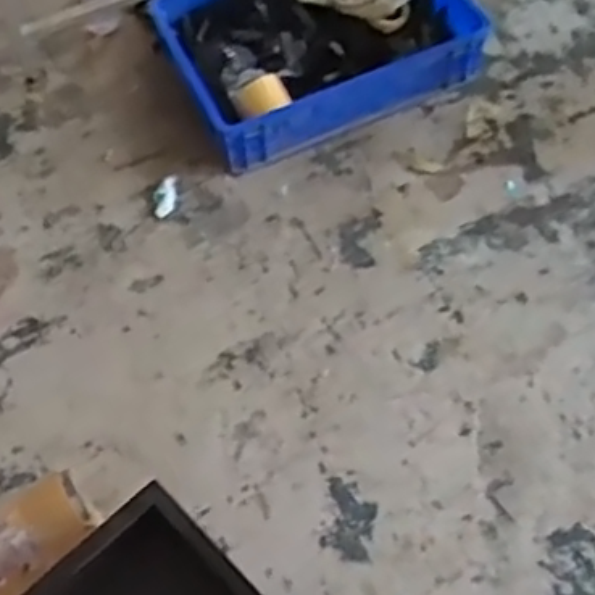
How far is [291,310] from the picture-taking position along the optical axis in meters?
1.706

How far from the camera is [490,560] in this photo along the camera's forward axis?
1.468m

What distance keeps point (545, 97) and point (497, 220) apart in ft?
1.040

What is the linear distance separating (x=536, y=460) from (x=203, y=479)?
22.41 inches

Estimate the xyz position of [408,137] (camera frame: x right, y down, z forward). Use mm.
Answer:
(227, -325, 1872)

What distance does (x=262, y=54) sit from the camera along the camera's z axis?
6.102 feet

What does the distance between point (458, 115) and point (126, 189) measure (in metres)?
0.696

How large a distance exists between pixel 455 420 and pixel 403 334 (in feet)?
0.637

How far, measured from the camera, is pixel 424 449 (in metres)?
1.548

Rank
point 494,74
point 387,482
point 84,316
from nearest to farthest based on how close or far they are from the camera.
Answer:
point 387,482
point 84,316
point 494,74

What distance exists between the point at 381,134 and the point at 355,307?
392 mm

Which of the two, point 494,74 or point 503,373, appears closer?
point 503,373

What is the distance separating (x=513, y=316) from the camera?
167.9 cm

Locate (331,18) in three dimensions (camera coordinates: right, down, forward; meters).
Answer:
(0.071, -0.584, 1.927)

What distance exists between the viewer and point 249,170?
1822 millimetres

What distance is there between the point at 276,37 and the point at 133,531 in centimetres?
128.8

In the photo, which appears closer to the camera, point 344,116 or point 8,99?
point 344,116

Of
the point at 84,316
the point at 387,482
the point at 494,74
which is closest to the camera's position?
the point at 387,482

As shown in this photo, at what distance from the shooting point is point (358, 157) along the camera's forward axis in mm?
1863

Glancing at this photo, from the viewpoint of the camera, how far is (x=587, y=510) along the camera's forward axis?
1.501 m

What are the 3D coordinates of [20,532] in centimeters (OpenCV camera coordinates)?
(-27.0, 22.9, 87.2)

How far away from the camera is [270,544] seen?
4.934 ft
